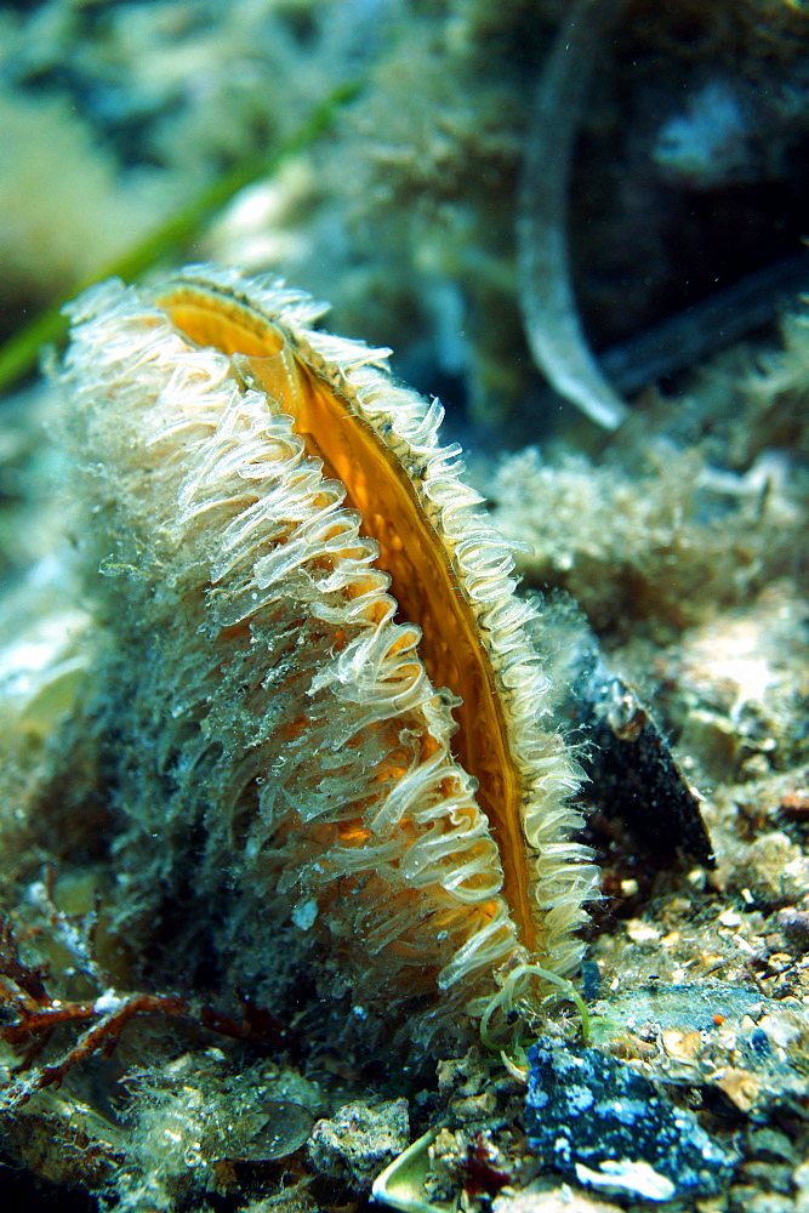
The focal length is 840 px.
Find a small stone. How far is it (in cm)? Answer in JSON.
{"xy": [616, 1127], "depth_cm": 10.7}
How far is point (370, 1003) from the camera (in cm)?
13.3
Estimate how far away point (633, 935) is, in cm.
14.4
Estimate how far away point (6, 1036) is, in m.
0.141
